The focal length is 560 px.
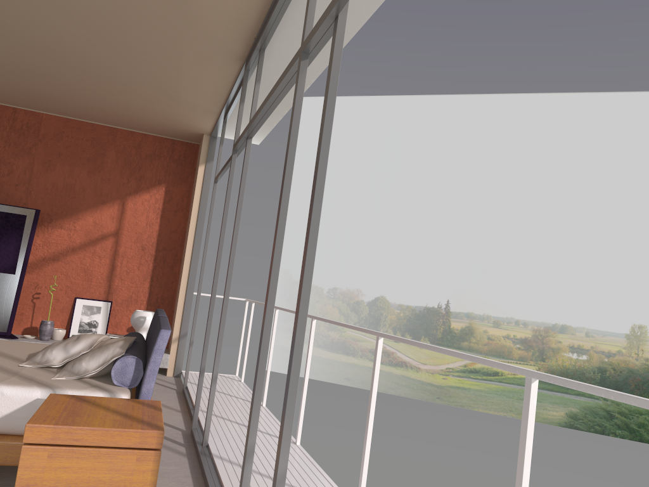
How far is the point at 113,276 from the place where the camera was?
751 centimetres

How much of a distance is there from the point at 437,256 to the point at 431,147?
4650mm

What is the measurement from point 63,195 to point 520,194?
1856cm

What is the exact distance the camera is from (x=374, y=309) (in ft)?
77.7

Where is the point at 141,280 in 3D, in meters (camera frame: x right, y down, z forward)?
(-2.48, 0.50, 7.61)

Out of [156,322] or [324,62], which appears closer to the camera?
[156,322]

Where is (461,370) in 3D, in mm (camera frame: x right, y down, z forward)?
(5362, 4989, 22066)

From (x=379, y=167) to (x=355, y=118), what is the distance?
103 inches

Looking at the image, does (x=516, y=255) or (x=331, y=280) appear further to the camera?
(x=331, y=280)

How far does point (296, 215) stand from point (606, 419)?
1472 cm

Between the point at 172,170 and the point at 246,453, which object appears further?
the point at 172,170

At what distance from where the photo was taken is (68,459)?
237 cm

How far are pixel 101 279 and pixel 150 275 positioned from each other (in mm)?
620

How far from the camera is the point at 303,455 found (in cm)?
412

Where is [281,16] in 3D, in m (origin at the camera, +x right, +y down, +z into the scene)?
(-0.29, -1.54, 3.82)

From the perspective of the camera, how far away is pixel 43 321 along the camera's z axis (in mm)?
6876

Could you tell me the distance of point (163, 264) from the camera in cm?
771

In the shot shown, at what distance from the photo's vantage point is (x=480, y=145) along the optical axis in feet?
75.5

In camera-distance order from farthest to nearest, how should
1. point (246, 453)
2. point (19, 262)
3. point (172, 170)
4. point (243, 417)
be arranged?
1. point (172, 170)
2. point (19, 262)
3. point (243, 417)
4. point (246, 453)

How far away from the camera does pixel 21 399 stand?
117 inches

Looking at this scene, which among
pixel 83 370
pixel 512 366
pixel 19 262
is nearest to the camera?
pixel 512 366

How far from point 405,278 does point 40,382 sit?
20868 mm

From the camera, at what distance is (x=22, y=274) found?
22.3ft
